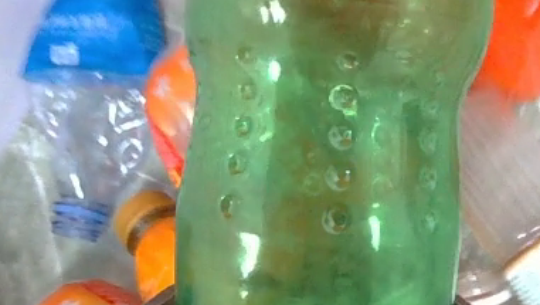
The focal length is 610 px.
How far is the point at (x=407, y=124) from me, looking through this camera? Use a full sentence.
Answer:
In camera coordinates, the point at (x=407, y=124) has a depth of 112 millimeters.
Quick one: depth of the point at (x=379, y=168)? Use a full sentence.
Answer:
The point at (x=379, y=168) appears at a camera distance of 110 millimeters.
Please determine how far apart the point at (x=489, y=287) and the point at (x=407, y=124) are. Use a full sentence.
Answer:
The direct distance between the point at (x=489, y=287) and the point at (x=407, y=124) works out to 204 millimeters.
